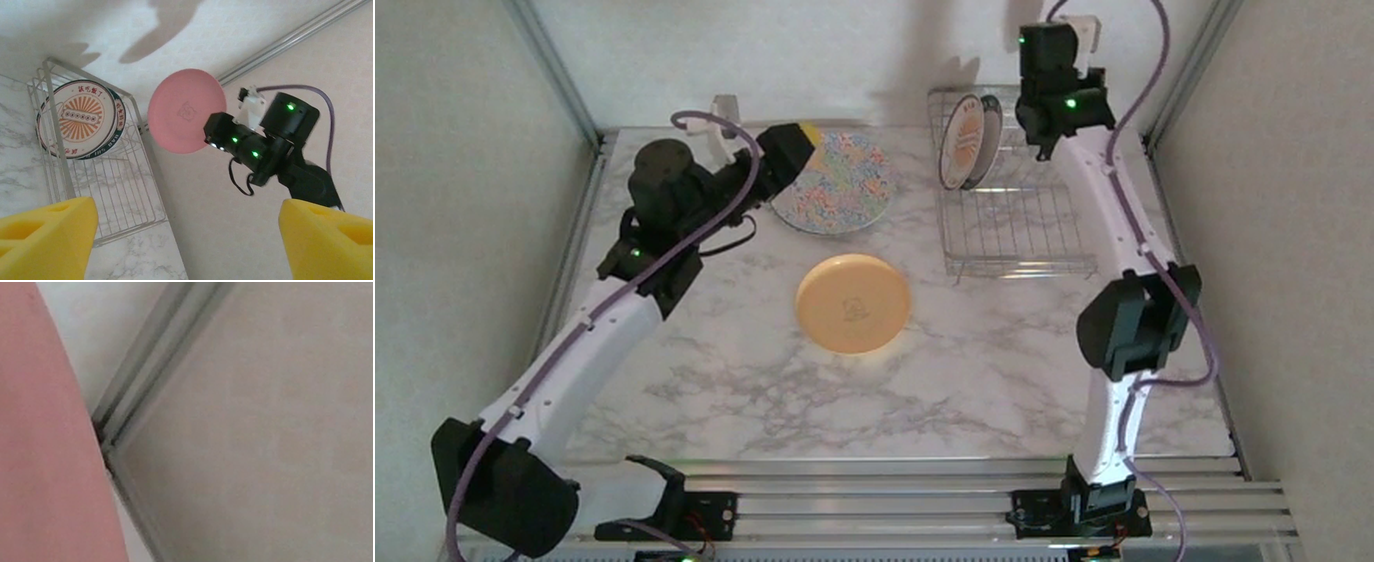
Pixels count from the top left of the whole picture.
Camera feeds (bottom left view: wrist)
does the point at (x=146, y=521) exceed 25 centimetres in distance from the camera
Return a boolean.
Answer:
true
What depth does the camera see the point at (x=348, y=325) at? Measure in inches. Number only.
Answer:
15.3
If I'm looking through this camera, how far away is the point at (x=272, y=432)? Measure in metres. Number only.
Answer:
0.452
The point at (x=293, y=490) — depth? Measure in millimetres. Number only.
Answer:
447
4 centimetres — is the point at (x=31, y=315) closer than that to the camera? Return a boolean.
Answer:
false
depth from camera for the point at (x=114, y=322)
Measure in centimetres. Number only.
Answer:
46.2
